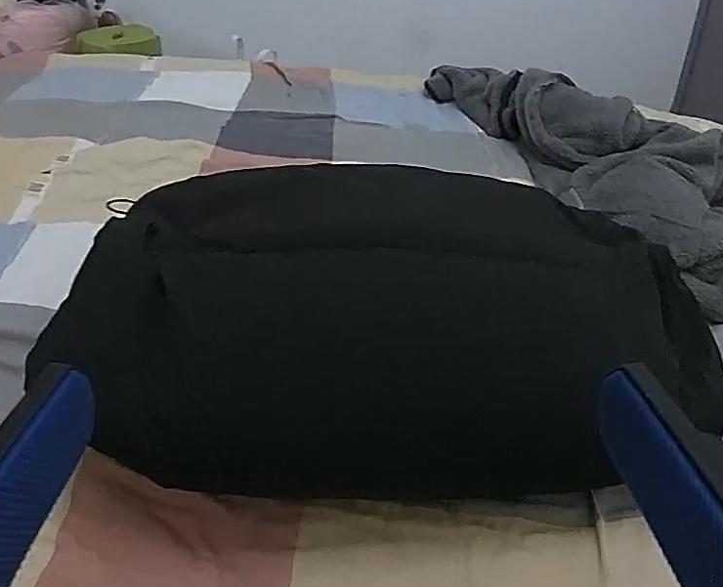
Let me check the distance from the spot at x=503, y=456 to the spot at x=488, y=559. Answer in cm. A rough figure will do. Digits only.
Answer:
10
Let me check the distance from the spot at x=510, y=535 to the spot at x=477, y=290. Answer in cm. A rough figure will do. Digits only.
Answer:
20
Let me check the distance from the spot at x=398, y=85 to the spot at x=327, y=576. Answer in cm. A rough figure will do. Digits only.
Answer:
96
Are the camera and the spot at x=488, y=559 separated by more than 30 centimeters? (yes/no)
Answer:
yes
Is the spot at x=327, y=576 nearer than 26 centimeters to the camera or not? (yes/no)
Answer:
no
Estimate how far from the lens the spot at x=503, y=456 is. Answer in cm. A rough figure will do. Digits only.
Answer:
39
